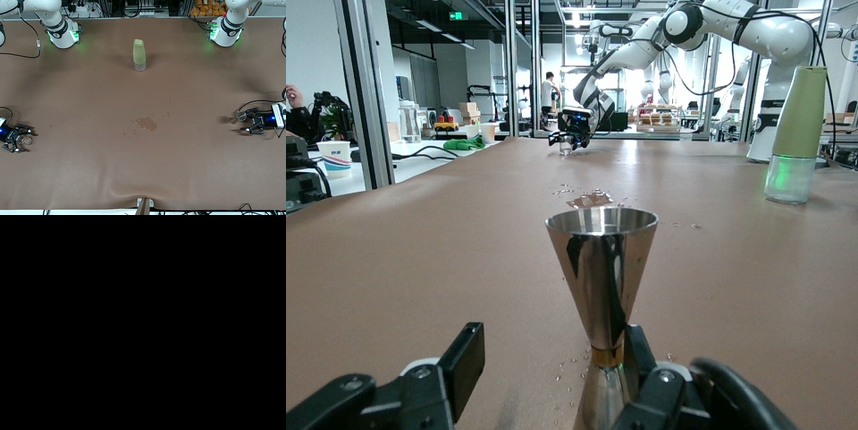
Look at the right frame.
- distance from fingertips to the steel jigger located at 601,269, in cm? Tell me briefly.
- From the fingertips, the distance to the steel jigger located at 601,269 comes to 5.9cm.
